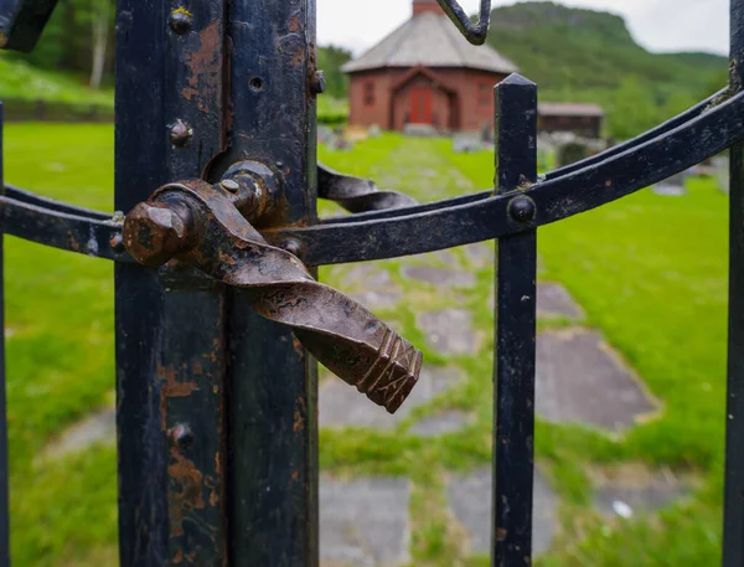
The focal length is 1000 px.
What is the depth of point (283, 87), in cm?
46.4
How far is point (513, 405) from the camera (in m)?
0.47
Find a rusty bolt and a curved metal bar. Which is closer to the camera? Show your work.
Rusty bolt: at (154, 233), depth ≈ 41.7 cm
Curved metal bar: at (551, 174), depth ≈ 46.1 cm
Compare the depths: 41.7 < 46.1
Closer: rusty bolt
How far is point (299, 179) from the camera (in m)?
0.47
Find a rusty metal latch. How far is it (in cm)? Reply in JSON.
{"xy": [270, 277], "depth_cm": 42.4}
